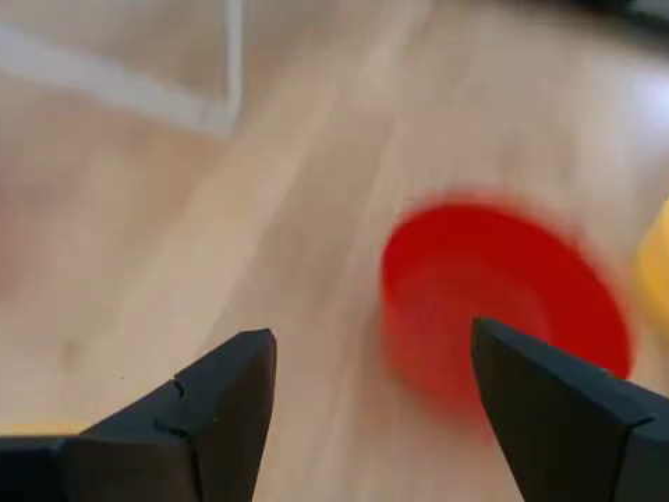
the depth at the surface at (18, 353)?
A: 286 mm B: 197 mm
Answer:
B
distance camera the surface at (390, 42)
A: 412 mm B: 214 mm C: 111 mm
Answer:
A
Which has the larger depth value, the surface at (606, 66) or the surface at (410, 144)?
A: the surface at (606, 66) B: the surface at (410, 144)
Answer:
A
